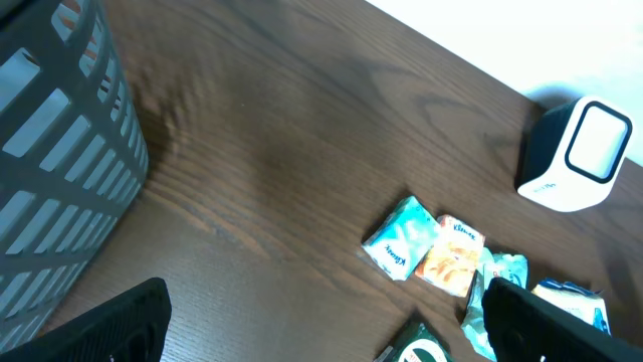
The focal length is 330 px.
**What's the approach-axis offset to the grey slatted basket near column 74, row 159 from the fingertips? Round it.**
3 inches

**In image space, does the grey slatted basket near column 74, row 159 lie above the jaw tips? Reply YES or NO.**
YES

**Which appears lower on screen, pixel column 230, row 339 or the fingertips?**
pixel column 230, row 339

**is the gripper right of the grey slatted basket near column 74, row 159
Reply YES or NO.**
YES

